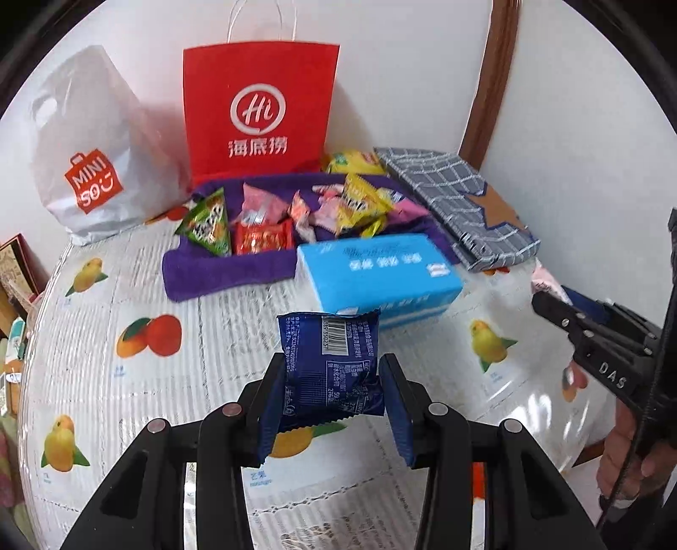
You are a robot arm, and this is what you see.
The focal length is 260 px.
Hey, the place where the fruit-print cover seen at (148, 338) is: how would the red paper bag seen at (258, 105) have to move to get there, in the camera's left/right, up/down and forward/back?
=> Left: 8 centimetres; down: 33 centimetres; back: 9 centimetres.
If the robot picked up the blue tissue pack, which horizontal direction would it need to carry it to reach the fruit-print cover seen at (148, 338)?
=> Left.
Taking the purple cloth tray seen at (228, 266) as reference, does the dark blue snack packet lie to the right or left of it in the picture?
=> Right.
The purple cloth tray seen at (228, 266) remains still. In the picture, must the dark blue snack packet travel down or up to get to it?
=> Up.
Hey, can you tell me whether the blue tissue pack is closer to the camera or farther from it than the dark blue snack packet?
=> Farther.
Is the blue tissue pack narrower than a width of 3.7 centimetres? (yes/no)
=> No.
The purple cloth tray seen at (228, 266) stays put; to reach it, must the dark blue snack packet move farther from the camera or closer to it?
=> Farther.
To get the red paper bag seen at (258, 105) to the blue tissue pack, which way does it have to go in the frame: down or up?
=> Down.
